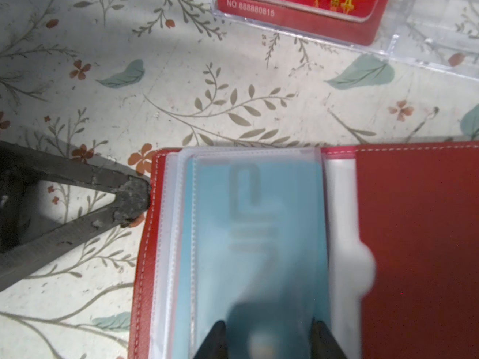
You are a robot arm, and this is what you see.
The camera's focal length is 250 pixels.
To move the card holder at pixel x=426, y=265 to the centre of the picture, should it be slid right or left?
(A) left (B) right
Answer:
(A) left
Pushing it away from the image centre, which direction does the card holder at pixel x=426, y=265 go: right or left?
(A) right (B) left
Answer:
(A) right
